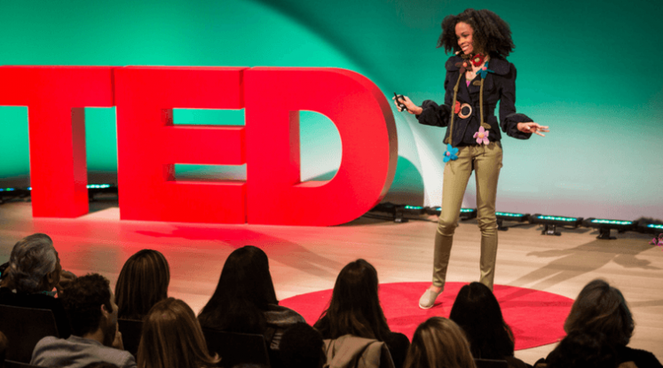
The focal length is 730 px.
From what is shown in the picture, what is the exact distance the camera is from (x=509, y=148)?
22.7ft

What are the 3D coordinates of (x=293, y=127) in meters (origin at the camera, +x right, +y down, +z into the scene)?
(-0.36, -0.54, 6.88)

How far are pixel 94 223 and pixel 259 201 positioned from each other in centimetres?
158

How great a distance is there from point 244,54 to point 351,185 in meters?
2.03

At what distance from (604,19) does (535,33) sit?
1.97 ft

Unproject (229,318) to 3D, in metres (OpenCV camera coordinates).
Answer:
(-0.37, 0.49, 2.65)

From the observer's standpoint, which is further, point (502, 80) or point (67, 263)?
point (67, 263)

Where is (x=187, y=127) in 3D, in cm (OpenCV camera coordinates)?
(-137, -54, 696)

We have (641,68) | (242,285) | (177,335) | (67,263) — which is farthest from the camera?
(641,68)

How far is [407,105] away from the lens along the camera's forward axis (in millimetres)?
4166

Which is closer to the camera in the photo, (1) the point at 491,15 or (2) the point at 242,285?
(2) the point at 242,285

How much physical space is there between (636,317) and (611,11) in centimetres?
332

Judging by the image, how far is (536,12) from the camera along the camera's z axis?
6.62 m

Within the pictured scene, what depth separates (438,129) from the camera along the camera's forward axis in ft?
23.6

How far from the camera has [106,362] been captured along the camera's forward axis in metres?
2.19

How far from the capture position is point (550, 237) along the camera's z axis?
628 centimetres

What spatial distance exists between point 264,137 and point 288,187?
52 centimetres

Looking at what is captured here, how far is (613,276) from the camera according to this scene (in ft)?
16.1

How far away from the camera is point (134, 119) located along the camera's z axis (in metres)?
7.01

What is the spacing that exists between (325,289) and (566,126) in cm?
321

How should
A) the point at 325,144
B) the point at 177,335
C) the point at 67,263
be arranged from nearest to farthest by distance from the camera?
the point at 177,335 < the point at 67,263 < the point at 325,144

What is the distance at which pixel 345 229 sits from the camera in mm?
6672

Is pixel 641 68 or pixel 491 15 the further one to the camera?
pixel 641 68
